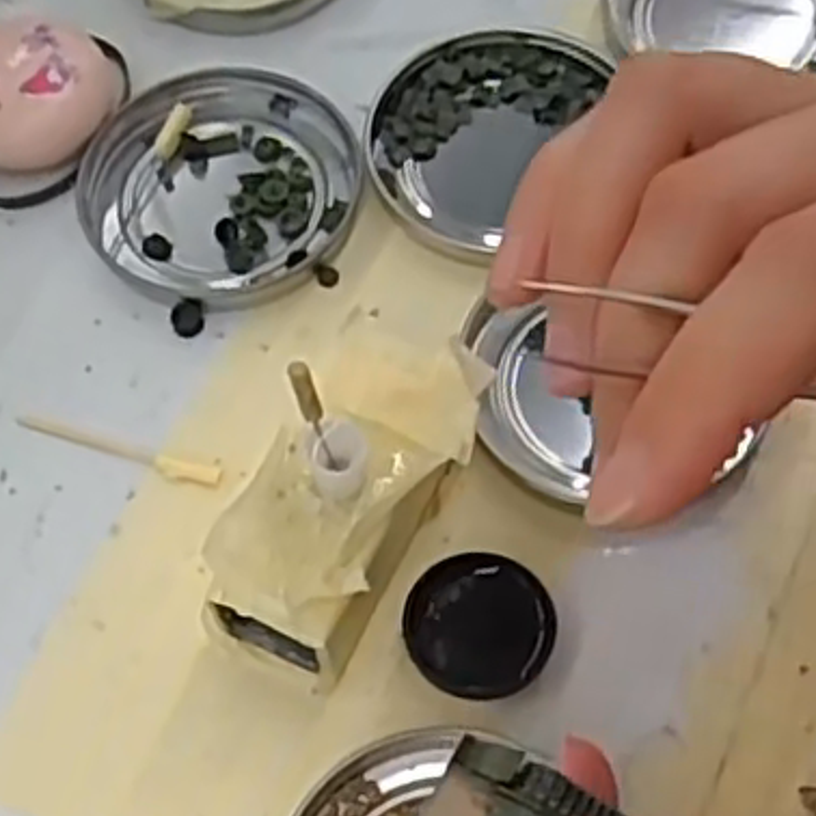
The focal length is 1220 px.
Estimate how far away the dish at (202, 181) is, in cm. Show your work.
Endpoints: (74, 196), (361, 196)
Physical span ≈ 8.2 cm
Span in the image = 361 − 74 = 287 px
Distance from the camera = focal length × physical span ÷ span in the image = 1220 × 8.2 ÷ 287 = 34.9 cm
